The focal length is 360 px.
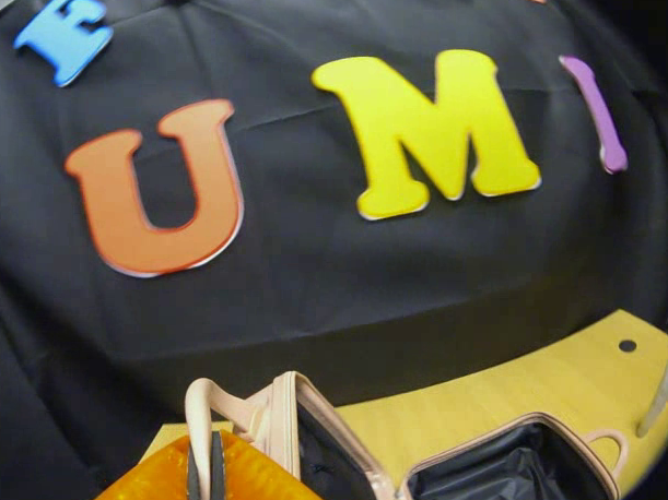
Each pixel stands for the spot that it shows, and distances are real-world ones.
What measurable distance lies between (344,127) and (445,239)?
0.243 m

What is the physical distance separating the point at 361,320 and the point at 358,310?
0.020 metres

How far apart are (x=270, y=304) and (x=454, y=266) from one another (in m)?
0.306

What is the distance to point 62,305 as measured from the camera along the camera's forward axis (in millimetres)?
462

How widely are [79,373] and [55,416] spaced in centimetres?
11.6

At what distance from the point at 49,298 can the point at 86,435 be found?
13.24 inches

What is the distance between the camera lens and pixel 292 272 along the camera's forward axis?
0.526 meters

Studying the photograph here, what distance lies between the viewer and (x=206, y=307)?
0.523m

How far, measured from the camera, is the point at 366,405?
0.558 meters

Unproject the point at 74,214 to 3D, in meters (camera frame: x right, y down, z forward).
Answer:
(-0.437, -0.084, 0.474)

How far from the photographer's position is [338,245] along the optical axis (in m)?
0.526

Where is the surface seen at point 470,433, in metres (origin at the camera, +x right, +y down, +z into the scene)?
(0.249, 0.307, 0.454)

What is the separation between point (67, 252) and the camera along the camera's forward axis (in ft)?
1.538

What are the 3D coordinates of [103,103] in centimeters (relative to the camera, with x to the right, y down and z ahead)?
(-36.7, -31.2, 45.7)

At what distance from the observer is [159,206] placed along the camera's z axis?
1.625 ft

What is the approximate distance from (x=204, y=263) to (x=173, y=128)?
0.256 m

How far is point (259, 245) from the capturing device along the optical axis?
20.36 inches

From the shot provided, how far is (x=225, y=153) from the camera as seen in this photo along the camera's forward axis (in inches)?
19.29
